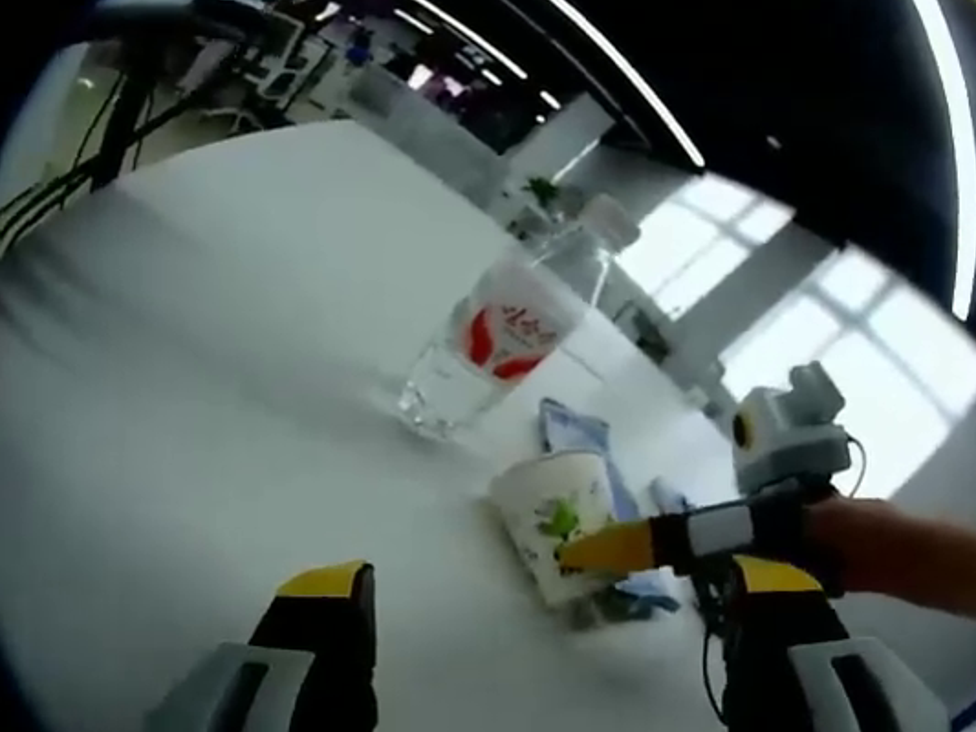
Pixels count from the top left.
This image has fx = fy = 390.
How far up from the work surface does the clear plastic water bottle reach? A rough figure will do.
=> about 6 inches
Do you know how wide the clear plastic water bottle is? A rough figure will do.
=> about 2 inches
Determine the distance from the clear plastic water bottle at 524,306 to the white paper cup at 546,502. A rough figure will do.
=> about 4 inches
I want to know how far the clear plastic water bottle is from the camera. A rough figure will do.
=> about 7 inches
